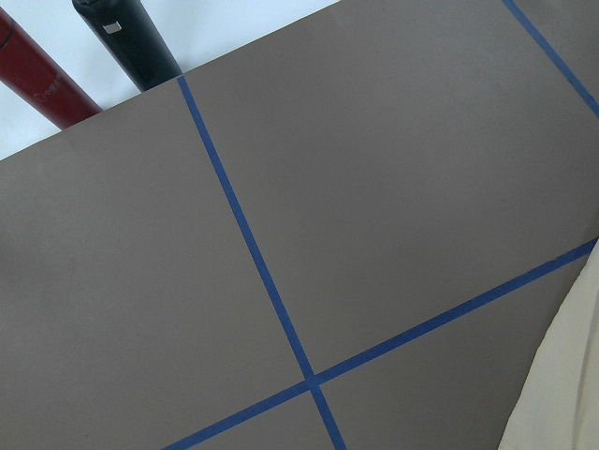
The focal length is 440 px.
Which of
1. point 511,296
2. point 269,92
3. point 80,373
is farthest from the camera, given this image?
point 269,92

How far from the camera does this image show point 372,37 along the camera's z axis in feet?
1.75

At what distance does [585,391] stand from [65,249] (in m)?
0.55

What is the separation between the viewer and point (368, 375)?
16.55 inches

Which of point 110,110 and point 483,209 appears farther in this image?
point 110,110

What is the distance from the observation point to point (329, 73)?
526mm

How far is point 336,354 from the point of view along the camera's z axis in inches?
16.91

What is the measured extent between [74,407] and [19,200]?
10.06 inches

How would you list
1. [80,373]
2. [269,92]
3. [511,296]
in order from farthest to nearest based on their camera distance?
[269,92] → [80,373] → [511,296]

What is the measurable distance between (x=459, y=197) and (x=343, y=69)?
20.6 cm

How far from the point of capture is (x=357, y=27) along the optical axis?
0.54 meters

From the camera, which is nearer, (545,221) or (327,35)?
(545,221)

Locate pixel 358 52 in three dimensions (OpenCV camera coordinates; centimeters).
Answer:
(7.2, -21.2, 52.9)

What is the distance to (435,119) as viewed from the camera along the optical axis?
491 millimetres

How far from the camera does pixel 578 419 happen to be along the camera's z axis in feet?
1.26

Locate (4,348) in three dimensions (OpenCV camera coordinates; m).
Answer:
(-0.322, 0.131, 0.472)

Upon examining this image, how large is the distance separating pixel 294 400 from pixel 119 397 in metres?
0.18

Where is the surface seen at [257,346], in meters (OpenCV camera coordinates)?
(-0.043, 0.120, 0.441)

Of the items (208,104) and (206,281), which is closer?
(206,281)

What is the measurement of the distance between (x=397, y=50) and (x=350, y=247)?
0.25 metres

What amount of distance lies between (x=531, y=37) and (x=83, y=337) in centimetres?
60.8

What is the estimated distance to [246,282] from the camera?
462mm

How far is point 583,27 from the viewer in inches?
19.79
